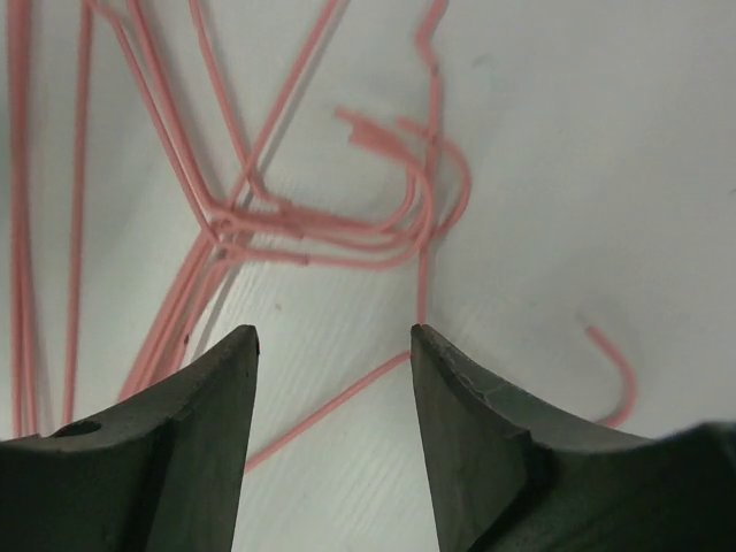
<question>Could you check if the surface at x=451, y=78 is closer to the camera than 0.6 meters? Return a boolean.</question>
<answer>True</answer>
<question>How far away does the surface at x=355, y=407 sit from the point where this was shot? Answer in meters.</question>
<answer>0.261 meters.</answer>
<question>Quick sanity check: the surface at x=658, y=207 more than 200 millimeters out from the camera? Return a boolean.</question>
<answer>True</answer>
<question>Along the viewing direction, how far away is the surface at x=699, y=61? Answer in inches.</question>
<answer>9.4 inches.</answer>
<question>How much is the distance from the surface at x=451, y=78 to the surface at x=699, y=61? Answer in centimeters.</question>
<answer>11.4 centimeters.</answer>
